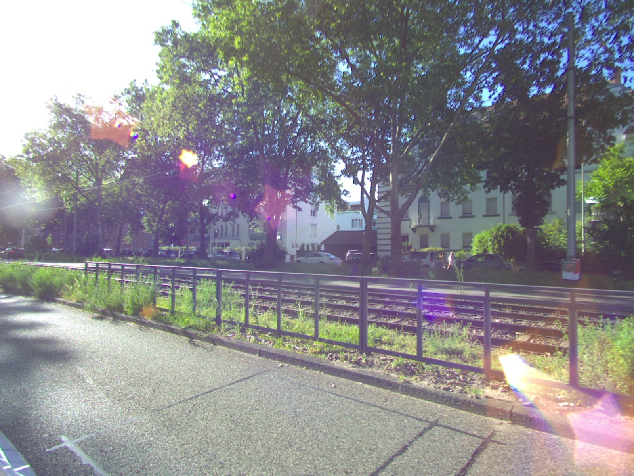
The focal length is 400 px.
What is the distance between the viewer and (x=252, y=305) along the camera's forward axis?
11.9m

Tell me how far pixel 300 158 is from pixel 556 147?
18.7 meters

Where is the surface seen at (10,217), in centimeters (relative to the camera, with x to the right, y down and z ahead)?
(-5380, -350, 6751)

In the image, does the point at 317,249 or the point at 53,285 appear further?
the point at 317,249

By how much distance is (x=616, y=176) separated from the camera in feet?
95.8

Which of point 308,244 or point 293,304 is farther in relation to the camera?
point 308,244

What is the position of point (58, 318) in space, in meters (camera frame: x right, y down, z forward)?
(-5.83, 1.76, 8.74)

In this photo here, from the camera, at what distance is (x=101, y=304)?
8.16 meters

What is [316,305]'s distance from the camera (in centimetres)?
1172

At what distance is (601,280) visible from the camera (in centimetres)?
1883

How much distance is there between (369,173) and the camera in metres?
33.3

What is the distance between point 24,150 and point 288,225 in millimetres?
31729

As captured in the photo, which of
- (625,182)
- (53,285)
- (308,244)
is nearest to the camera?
(53,285)

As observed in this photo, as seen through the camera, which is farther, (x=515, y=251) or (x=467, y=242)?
(x=467, y=242)

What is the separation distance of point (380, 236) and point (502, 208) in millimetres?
13108

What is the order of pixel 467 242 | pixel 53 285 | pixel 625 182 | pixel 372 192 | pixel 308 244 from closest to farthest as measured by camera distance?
pixel 53 285, pixel 372 192, pixel 625 182, pixel 467 242, pixel 308 244

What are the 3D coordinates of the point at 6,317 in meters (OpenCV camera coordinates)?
(-7.21, 1.78, 8.96)

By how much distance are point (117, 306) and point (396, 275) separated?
15706mm

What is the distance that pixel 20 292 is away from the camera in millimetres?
11974

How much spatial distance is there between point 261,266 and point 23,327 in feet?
67.3

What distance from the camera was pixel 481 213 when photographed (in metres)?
39.2

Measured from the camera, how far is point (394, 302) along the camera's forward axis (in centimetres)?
1261

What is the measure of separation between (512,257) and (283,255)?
19194mm
